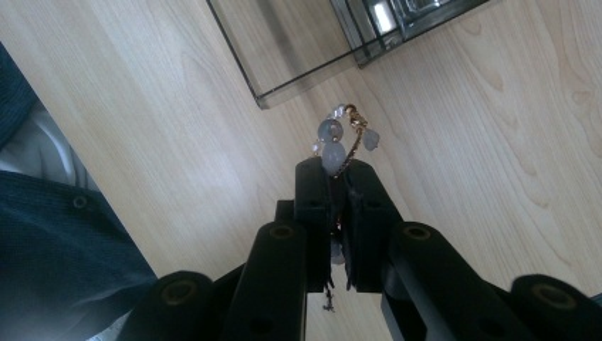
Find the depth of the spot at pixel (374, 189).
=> I'd say 9.0 centimetres.
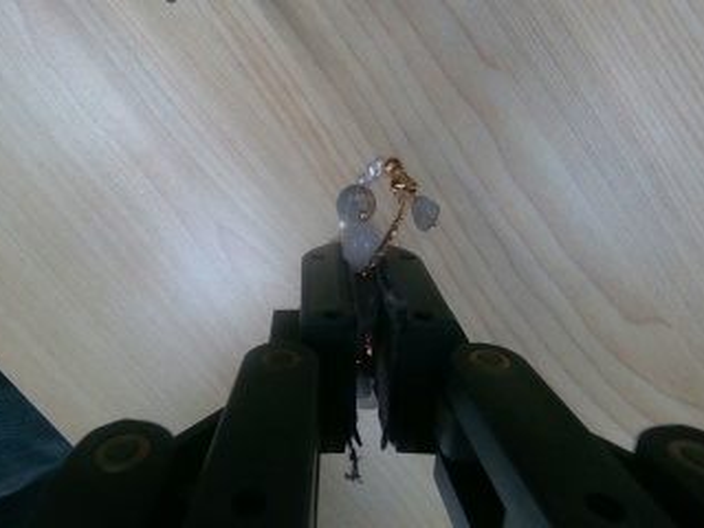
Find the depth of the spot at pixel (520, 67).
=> I'd say 19.6 centimetres.
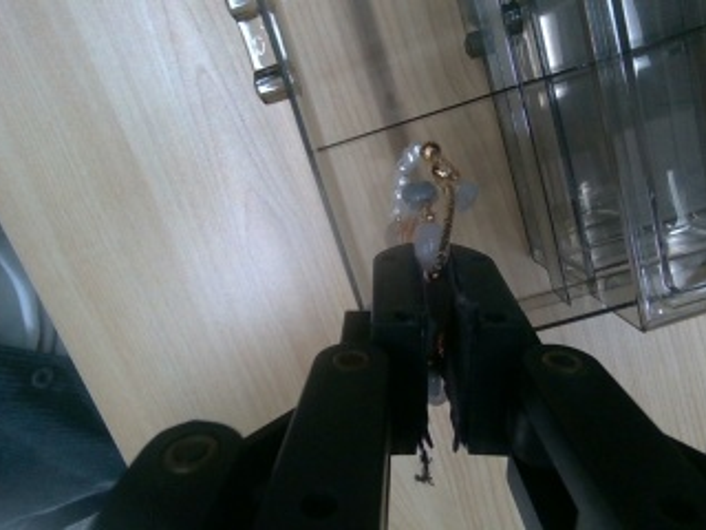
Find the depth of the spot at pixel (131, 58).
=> I'd say 22.7 centimetres.
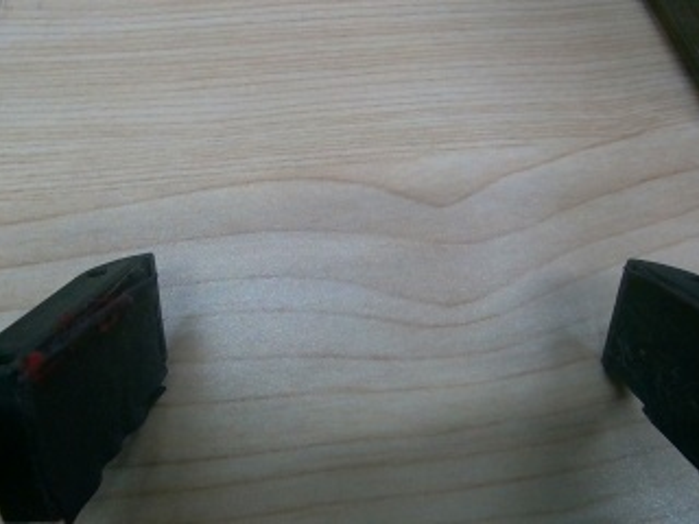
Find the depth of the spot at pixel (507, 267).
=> I'd say 14.6 centimetres.
